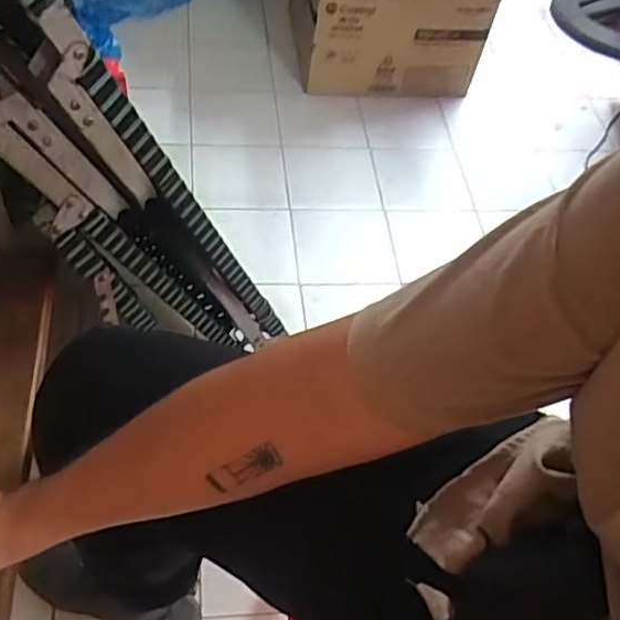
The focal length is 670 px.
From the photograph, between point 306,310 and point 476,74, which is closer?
point 306,310

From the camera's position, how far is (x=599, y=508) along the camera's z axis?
342 millimetres

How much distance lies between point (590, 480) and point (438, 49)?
1351 millimetres

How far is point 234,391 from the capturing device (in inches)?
15.32

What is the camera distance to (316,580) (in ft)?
1.68

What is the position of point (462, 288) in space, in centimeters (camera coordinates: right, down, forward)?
(7.4, -1.0, 33.6)

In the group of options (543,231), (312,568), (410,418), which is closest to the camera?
(543,231)

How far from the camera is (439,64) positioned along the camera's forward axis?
155.4 cm

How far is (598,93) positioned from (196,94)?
3.029 feet

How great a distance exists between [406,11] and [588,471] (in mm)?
1310

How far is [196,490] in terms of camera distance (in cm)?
41.6

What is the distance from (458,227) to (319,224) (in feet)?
0.96

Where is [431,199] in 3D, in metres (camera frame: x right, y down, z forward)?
(0.255, -0.230, 1.460)

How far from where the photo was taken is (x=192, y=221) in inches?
29.82

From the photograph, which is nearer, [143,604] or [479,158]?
[143,604]

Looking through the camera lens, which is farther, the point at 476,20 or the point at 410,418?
the point at 476,20

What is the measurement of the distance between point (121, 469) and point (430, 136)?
1.30 meters

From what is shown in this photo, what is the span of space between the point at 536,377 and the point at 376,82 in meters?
1.36

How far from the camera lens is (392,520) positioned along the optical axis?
20.76 inches

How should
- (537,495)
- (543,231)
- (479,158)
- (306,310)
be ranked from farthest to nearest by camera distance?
1. (479,158)
2. (306,310)
3. (537,495)
4. (543,231)

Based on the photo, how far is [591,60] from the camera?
165.5 cm

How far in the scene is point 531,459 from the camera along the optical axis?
442 mm

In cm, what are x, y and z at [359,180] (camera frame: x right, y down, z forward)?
(10.0, -26.7, 144.1)
